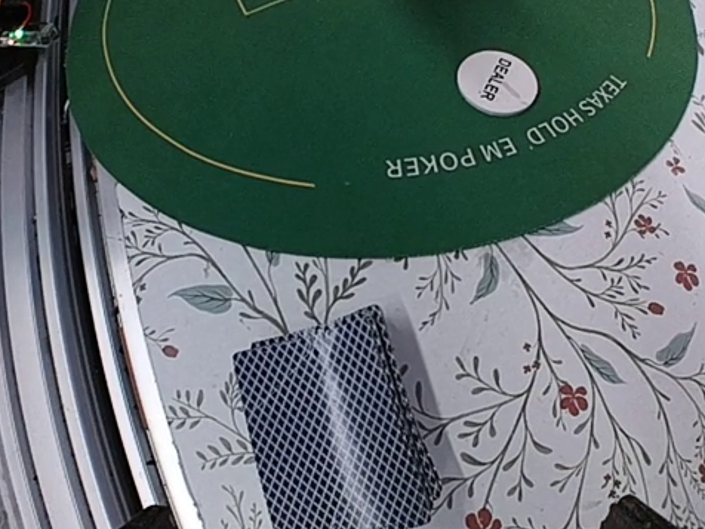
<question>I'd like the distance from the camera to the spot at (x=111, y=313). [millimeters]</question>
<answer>252 millimeters</answer>
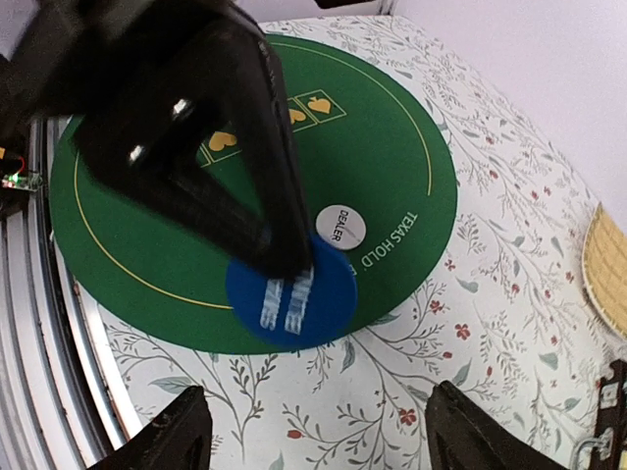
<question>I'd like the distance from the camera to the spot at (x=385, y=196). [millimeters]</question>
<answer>341 millimeters</answer>
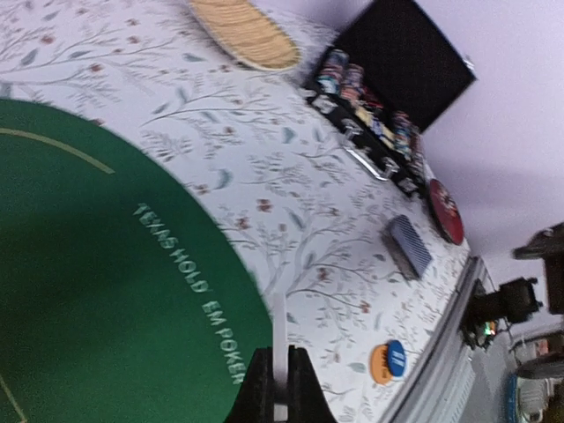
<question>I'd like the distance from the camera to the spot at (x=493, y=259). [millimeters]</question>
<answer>654 millimeters</answer>
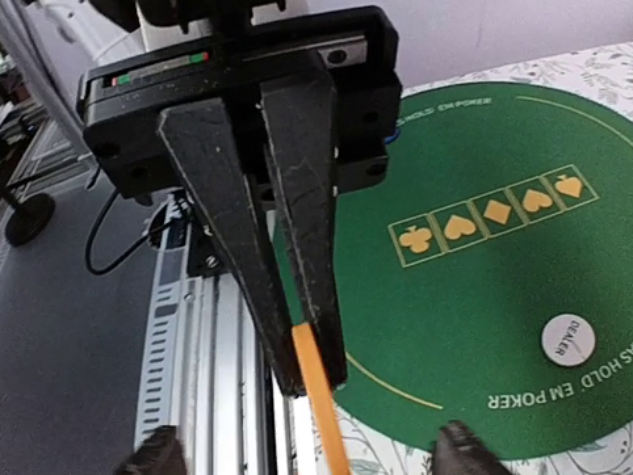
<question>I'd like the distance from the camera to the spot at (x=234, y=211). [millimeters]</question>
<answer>106 millimeters</answer>
